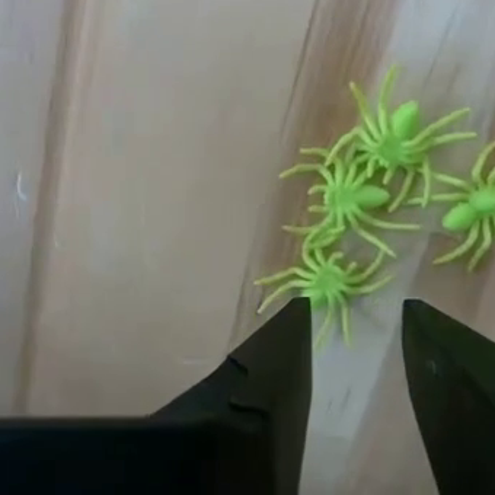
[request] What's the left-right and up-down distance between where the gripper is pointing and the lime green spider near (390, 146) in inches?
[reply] 0.3 inches right / 1.5 inches up
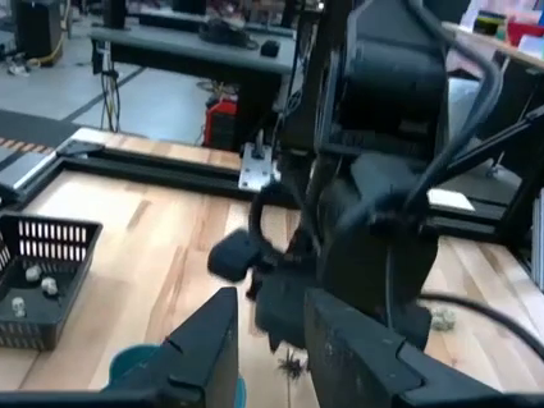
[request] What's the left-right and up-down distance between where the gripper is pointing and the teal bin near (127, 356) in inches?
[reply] 3.7 inches left / 5.5 inches down
